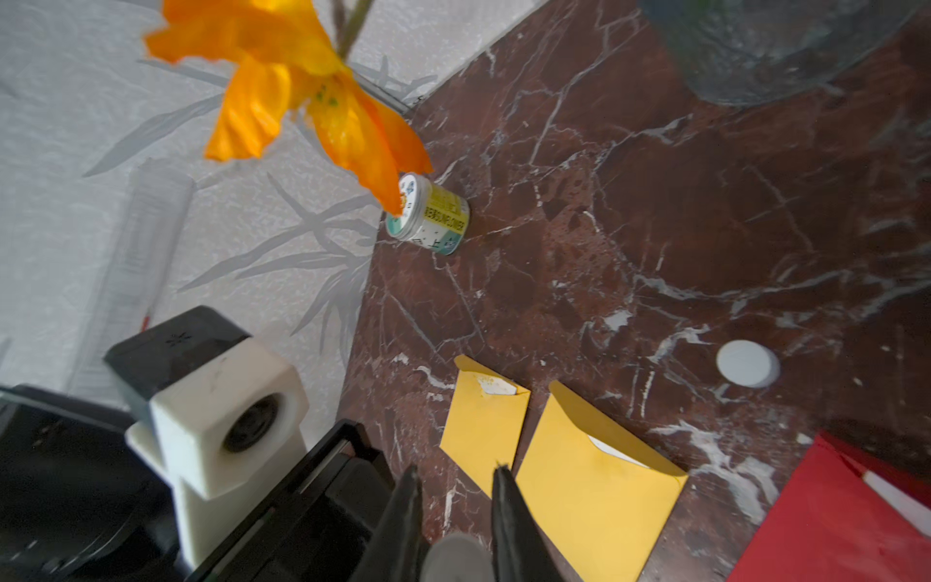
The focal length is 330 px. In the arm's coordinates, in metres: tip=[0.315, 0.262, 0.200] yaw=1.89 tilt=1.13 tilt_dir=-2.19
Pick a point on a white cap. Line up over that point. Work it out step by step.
White cap: at (748, 364)
Going straight down, the gripper lands at: (696, 452)
Error right in the image ≈ 0.041 m
Error up in the image ≈ 0.044 m
Image right, in the arm's axes = (cos(yaw), sin(yaw)) = (cos(1.89), sin(1.89)) = (-0.314, 0.949)
Image up, in the arm's axes = (-sin(yaw), cos(yaw)) = (-0.949, -0.314)
Move = error right × image right + error up × image up = 0.041 × (-0.314, 0.949) + 0.044 × (-0.949, -0.314) = (-0.055, 0.025) m
Target = tip + move = (0.315, 0.262) + (-0.055, 0.025) = (0.260, 0.287) m
Distance to move = √((-0.055)² + 0.025²) = 0.060 m
Lined up to begin with (within 0.02 m)? 0.060 ≥ 0.02, so no
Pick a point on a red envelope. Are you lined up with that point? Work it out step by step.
Red envelope: at (832, 534)
Going straight down, the gripper lands at: (696, 452)
Error right in the image ≈ 0.051 m
Error up in the image ≈ -0.031 m
Image right, in the arm's axes = (cos(yaw), sin(yaw)) = (cos(1.89), sin(1.89)) = (-0.314, 0.949)
Image up, in the arm's axes = (-sin(yaw), cos(yaw)) = (-0.949, -0.314)
Move = error right × image right + error up × image up = 0.051 × (-0.314, 0.949) + (-0.031) × (-0.949, -0.314) = (0.013, 0.058) m
Target = tip + move = (0.315, 0.262) + (0.013, 0.058) = (0.328, 0.320) m
Distance to move = √(0.013² + 0.058²) = 0.059 m
Lined up (within 0.02 m)? 0.059 ≥ 0.02, so no
